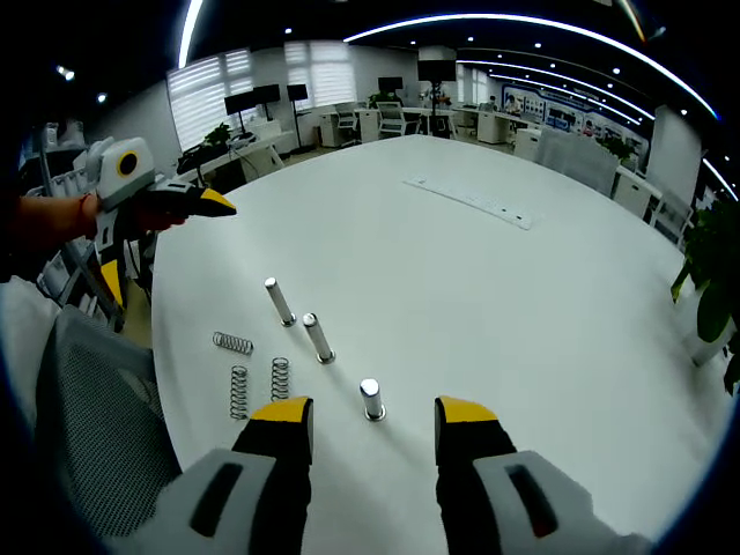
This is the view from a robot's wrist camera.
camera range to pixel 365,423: 7 in
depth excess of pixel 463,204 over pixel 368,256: 4 in
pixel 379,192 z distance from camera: 19 in
